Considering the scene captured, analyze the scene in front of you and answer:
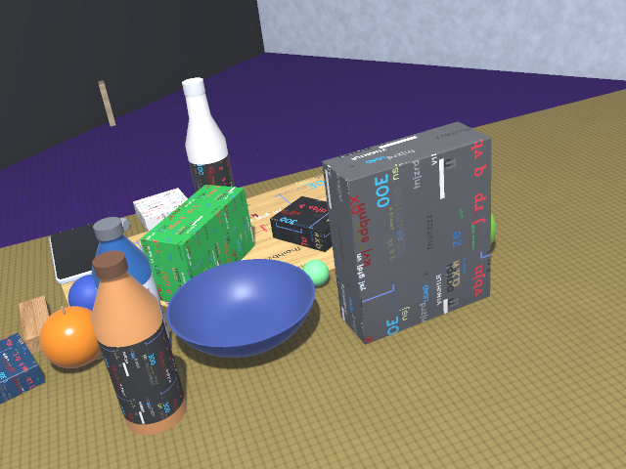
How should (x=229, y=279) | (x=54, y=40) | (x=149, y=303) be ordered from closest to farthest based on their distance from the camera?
(x=149, y=303) → (x=229, y=279) → (x=54, y=40)

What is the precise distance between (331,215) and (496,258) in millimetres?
273

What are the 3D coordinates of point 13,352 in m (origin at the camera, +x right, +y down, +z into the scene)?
(-0.353, 0.139, 0.811)

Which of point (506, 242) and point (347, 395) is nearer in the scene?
point (347, 395)

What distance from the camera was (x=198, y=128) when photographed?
991 mm

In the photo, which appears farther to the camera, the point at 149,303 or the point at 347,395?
the point at 347,395

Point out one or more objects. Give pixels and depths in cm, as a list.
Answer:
- block (33, 320): 87.4 cm

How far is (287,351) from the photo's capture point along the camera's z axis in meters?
0.795

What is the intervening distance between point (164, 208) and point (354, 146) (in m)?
2.289

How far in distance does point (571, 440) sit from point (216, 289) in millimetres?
450

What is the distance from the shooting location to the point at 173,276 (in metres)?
0.881

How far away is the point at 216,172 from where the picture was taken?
3.336 feet

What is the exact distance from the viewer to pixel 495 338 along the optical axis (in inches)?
30.34

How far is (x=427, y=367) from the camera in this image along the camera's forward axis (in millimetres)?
742

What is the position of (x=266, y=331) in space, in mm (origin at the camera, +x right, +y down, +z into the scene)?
(-56, 116, 824)

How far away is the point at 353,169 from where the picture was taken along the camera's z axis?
707 mm

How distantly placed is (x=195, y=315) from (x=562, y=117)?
82.9 cm

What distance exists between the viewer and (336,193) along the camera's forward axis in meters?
0.724
